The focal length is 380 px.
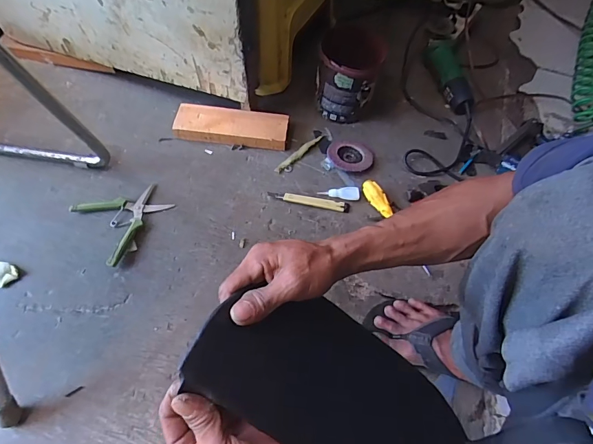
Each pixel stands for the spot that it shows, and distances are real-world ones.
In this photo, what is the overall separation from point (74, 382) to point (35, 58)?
743 mm

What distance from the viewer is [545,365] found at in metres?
0.28

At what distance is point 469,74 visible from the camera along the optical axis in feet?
3.35

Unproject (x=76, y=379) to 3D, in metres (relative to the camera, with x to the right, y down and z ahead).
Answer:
(-0.334, 0.239, 0.584)

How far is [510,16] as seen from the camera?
1.17 metres

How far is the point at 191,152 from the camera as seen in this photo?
814 mm

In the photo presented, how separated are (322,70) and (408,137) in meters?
0.25

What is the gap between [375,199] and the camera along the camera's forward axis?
2.478 ft

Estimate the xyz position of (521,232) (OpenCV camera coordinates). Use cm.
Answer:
(16.9, 0.8, 29.0)

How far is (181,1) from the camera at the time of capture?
65.1cm

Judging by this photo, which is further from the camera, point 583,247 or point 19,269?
point 19,269

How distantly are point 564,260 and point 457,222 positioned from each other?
0.460 feet

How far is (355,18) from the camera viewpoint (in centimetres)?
105.1

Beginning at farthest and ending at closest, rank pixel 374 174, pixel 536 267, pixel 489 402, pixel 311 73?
pixel 311 73 → pixel 374 174 → pixel 489 402 → pixel 536 267

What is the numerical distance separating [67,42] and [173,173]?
37.9cm

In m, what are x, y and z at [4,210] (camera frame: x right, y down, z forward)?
(-0.546, -0.021, 0.718)

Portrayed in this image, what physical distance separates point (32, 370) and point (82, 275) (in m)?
0.16

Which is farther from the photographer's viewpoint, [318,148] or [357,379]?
[318,148]

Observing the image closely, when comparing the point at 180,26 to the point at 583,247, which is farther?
the point at 180,26

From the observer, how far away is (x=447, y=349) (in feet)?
1.91

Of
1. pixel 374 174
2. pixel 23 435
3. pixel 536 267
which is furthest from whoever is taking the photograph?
pixel 374 174

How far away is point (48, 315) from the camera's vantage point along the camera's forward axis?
629mm

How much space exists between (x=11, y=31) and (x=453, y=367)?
111.9cm
